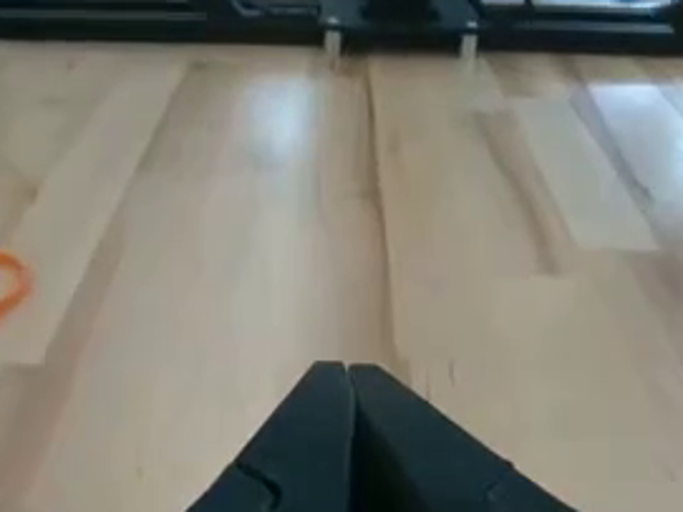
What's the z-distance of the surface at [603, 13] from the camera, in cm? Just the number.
70.5
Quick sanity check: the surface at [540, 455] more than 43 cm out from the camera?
no
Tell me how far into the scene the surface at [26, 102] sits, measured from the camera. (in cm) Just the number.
54.0
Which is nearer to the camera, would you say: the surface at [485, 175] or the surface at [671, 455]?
surface at [671, 455]
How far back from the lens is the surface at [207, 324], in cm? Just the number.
33.9
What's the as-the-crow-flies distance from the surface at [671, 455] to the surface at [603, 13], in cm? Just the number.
51.1
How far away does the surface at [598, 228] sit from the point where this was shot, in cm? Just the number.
42.2
